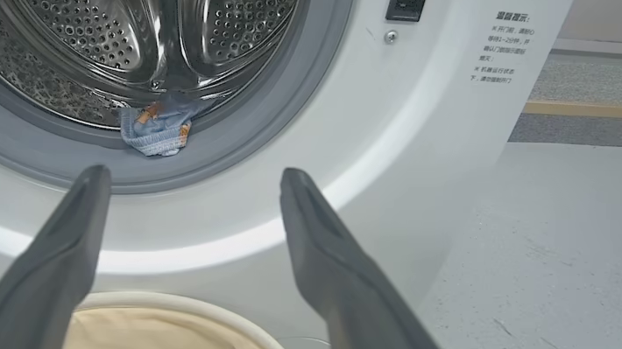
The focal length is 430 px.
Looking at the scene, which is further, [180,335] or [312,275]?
[180,335]

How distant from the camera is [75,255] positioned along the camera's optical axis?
7.5 cm

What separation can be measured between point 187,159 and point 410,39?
0.183 metres

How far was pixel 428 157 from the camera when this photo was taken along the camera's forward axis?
1.120ft

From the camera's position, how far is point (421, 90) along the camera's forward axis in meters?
0.316

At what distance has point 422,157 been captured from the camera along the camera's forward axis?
0.340 m

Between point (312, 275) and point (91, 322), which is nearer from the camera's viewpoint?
point (312, 275)

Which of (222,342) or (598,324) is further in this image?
(598,324)

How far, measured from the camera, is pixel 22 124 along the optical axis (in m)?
0.320

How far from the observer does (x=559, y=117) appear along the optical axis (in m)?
1.234

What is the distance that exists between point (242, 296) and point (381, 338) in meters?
0.365

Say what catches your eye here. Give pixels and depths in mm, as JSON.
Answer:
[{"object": "white washing machine", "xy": [438, 195], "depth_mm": 367}, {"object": "cream basket", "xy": [142, 335], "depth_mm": 395}]

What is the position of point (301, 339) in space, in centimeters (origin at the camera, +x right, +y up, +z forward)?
(-1.2, -17.2, 47.3)

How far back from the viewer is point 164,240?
1.243 ft

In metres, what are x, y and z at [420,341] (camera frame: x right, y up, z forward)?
(0.015, -0.023, 0.067)

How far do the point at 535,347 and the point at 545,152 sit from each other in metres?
0.619

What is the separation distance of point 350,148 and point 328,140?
0.018m

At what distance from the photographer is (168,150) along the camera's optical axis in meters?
0.350
